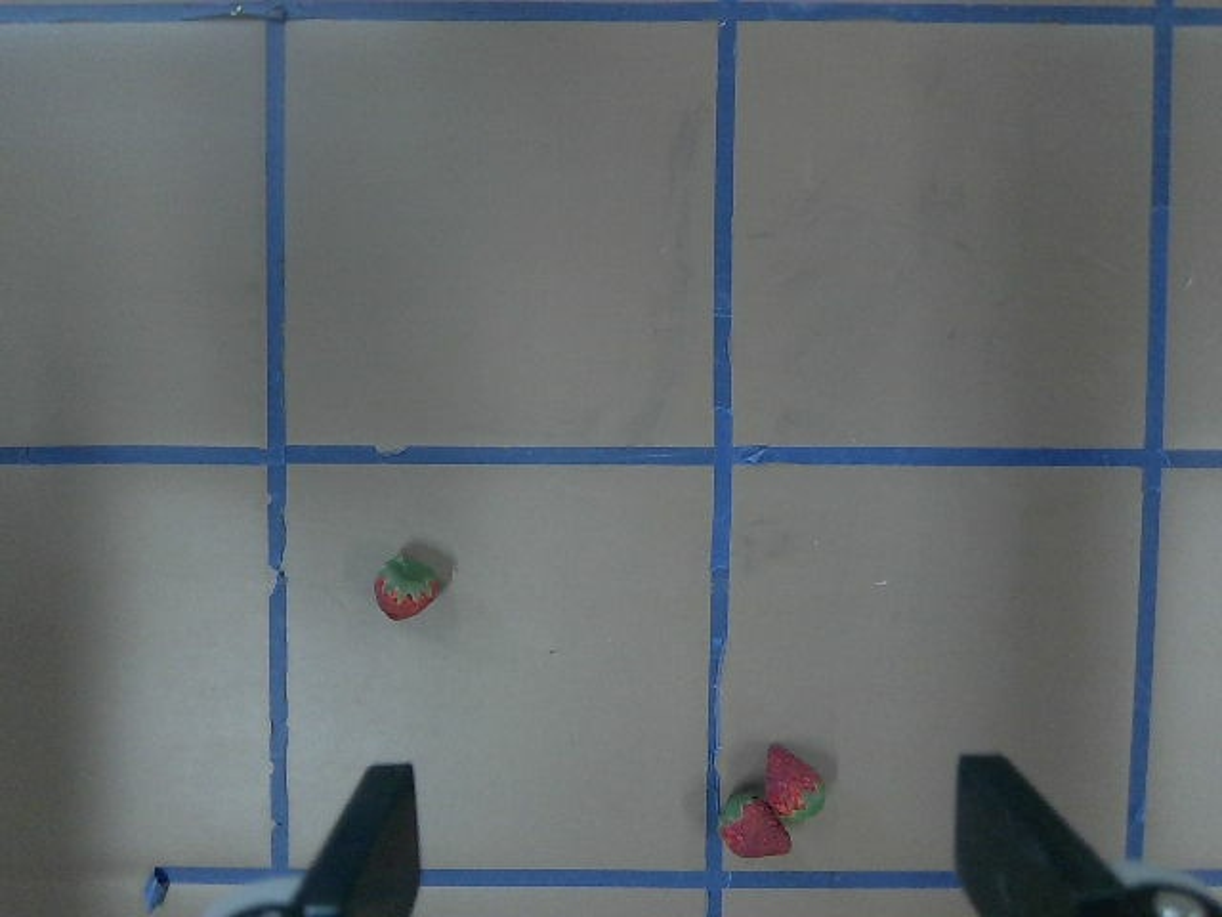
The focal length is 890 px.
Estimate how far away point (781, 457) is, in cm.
48.6
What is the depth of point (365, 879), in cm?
11.5
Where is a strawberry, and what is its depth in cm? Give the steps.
Pixel: (753, 831)
Opposite edges: (720, 825), (783, 825)
Apparent size = 783 - 720 = 63 px
True size ~ 3.4 cm
Depth = focal length * true size / apparent size = 890 * 3.4 / 63 = 48.0 cm
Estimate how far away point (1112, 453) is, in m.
0.48
